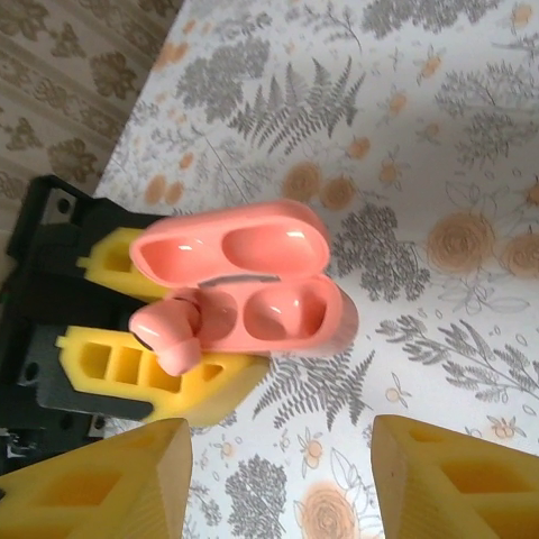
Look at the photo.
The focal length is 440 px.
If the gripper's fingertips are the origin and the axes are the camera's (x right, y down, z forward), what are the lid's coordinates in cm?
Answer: [0.0, -4.3, 1.9]
